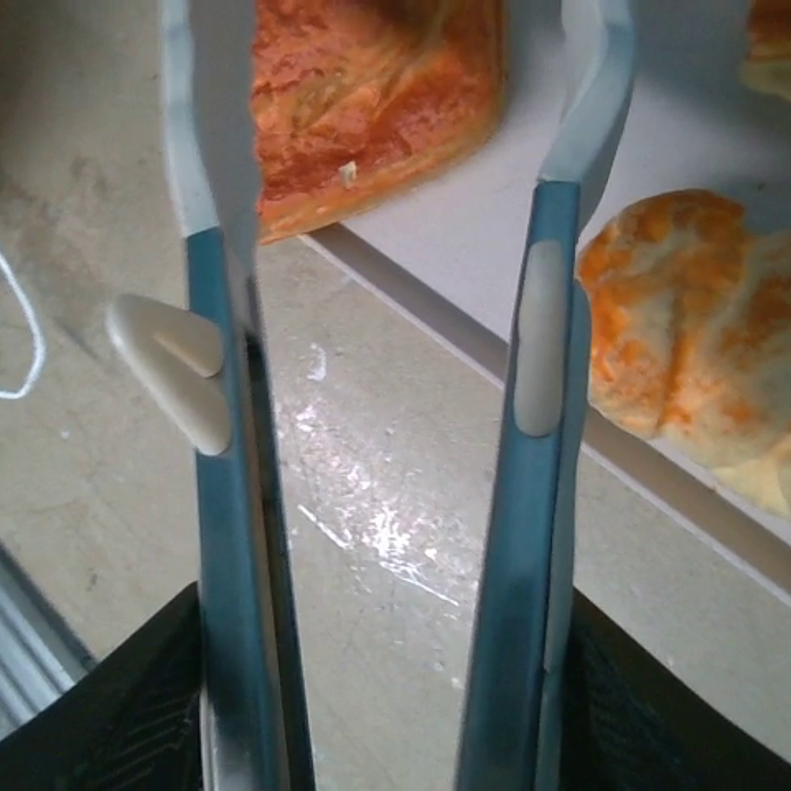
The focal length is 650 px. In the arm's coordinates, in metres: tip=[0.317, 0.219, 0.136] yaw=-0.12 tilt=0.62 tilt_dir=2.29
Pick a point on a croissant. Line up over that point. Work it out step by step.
Croissant: pixel (742, 346)
Where the gripper would land: (568, 460)
Offset right in the image ~ 0.047 m
Offset up in the image ~ 0.037 m
Image right, in the arm's axes = (cos(yaw), sin(yaw)) = (cos(-0.12), sin(-0.12)) = (0.993, -0.120)
Image up, in the arm's axes = (-sin(yaw), cos(yaw)) = (0.120, 0.993)
Move = offset right * image right + offset up * image up = 0.047 * (0.993, -0.120) + 0.037 * (0.120, 0.993) = (0.051, 0.031) m
New position = tip + move = (0.317, 0.219) + (0.051, 0.031) = (0.368, 0.250) m
Length of the move = sqrt(0.051**2 + 0.031**2) = 0.060 m
Already lined up (within 0.02 m)? 0.060 >= 0.02, so no
